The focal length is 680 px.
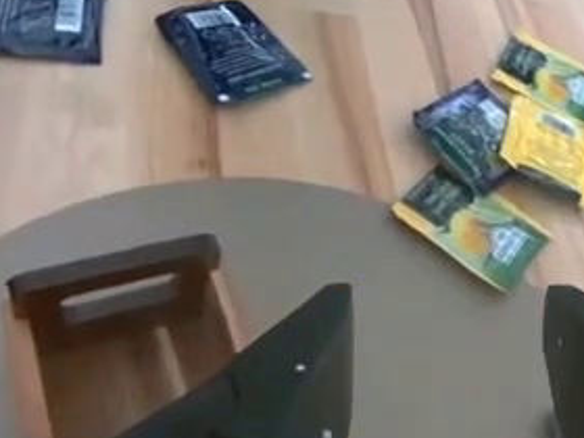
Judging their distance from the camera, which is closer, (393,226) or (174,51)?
(393,226)

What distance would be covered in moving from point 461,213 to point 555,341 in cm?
26.7

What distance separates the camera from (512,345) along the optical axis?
0.33 metres

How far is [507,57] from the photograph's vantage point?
1.458 ft

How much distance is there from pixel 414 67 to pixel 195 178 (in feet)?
0.54

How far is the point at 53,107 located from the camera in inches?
14.05

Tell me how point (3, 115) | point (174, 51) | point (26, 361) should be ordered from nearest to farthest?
point (26, 361) → point (3, 115) → point (174, 51)

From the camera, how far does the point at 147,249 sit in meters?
0.25

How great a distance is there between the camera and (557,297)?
99mm

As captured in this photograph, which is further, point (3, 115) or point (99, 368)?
point (3, 115)

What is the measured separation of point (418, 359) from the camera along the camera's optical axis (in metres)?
0.31

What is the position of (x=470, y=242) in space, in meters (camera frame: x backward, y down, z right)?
(-0.347, 0.013, 0.094)

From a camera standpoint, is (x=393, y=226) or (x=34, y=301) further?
(x=393, y=226)

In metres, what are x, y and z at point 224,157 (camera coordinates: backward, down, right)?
(-0.358, -0.032, -0.033)

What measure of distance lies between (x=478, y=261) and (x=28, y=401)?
8.40 inches

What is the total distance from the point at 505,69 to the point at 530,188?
97 millimetres

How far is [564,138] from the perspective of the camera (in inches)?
15.92

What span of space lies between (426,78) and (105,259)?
0.25m

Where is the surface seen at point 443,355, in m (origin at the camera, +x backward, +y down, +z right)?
(-0.316, 0.065, 0.073)

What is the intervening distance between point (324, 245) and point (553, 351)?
24.1cm

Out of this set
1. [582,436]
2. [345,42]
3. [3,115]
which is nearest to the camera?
[582,436]

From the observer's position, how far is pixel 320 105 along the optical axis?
39.2 centimetres

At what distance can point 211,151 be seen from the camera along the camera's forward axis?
0.36 m
